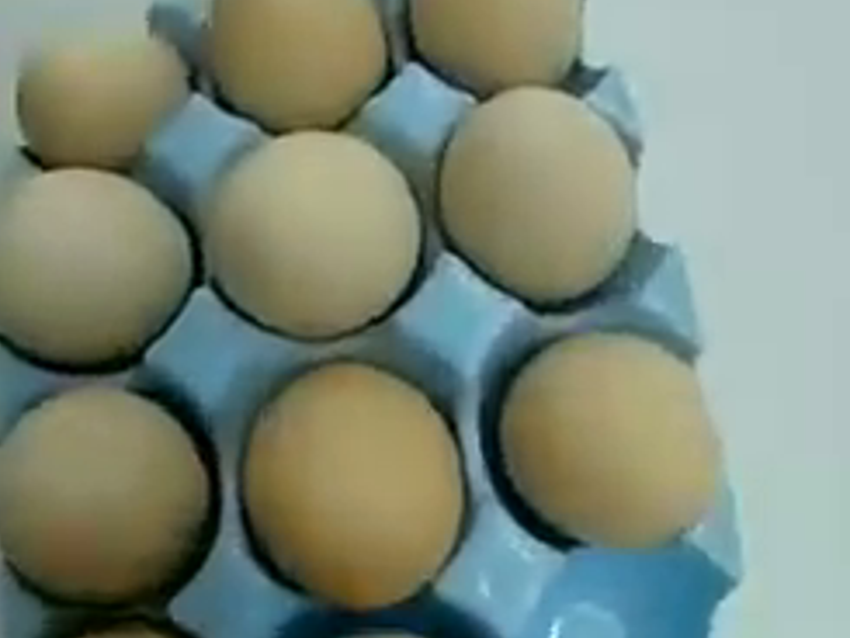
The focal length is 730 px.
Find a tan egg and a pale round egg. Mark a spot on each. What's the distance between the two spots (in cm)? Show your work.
Tan egg: pixel (608, 449), depth: about 12.2 cm
Pale round egg: pixel (310, 223), depth: about 12.8 cm
Offset in the image plane: about 6.5 cm
Depth offset = 12.8 - 12.2 = 0.6 cm
Total distance = sqrt(offset in the image plane^2 + depth offset^2) = sqrt(6.5^2 + 0.6^2) = 6.5 cm
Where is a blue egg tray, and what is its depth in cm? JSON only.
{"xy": [595, 632], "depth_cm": 14.0}
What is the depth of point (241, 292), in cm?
13.5
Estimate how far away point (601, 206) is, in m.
0.132
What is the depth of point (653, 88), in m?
0.194
